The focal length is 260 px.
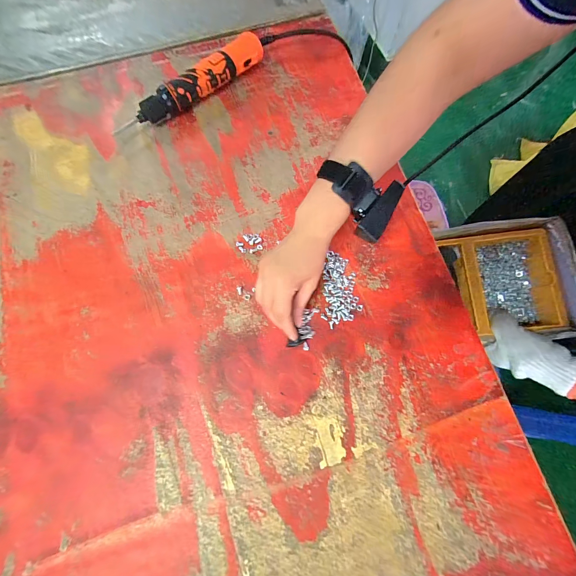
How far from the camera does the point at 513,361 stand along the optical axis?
1.184 feet

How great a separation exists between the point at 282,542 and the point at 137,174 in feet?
1.755

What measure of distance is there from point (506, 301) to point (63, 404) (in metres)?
0.647

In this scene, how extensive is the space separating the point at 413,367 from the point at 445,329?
0.226 ft

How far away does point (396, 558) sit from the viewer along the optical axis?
29.7 cm

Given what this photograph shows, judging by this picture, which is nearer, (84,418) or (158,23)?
(84,418)

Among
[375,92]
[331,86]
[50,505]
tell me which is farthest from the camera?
[331,86]

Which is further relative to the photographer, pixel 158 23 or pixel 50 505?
pixel 158 23

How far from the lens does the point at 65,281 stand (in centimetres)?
37.1

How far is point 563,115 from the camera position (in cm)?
111.8

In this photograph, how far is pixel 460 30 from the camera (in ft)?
0.721

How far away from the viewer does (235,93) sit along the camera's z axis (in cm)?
45.4

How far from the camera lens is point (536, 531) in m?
0.302

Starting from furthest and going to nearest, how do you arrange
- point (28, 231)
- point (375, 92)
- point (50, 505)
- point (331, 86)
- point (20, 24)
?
point (20, 24)
point (331, 86)
point (28, 231)
point (50, 505)
point (375, 92)

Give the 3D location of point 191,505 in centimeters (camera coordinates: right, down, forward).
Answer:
(-11.2, 25.3, 30.7)

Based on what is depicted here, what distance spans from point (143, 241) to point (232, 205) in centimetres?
13.9

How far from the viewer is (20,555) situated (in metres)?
0.295

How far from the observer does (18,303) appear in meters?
0.364

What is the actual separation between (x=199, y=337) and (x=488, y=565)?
1.398 ft

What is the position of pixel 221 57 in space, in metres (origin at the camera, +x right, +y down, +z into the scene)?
(-0.106, -0.368, 0.422)

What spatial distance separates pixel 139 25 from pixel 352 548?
88.1 centimetres

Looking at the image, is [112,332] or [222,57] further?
[222,57]

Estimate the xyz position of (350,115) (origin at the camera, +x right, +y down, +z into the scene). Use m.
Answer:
(0.103, -0.284, 0.436)
